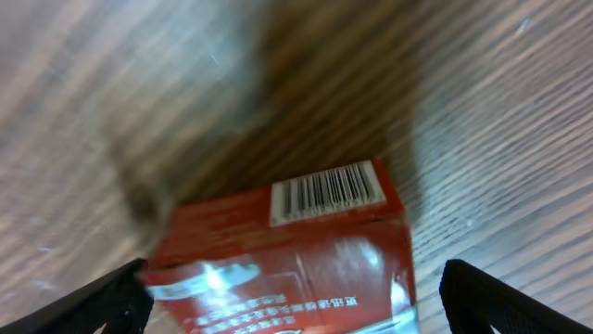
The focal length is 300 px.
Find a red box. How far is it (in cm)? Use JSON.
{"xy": [281, 259], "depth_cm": 7.6}
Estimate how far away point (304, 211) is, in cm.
8.3
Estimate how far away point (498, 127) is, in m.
0.090
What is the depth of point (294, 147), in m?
0.093
